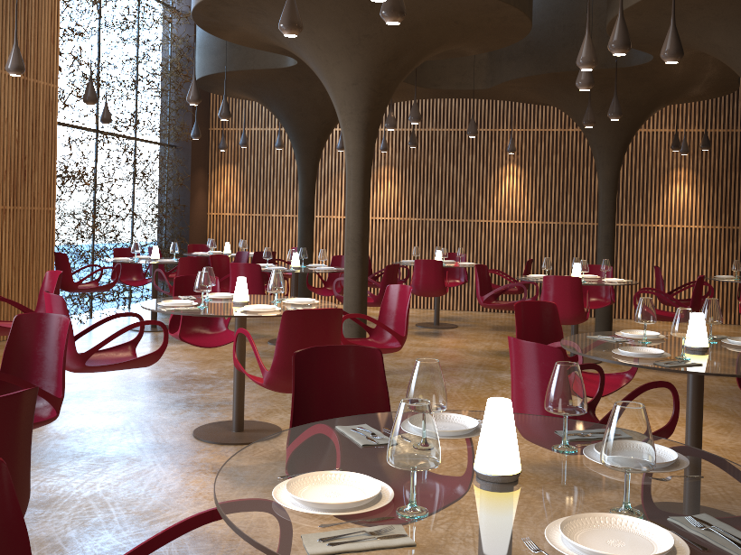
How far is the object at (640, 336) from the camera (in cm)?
553.2
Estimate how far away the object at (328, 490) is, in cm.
218.8
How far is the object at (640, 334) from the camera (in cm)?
553.1
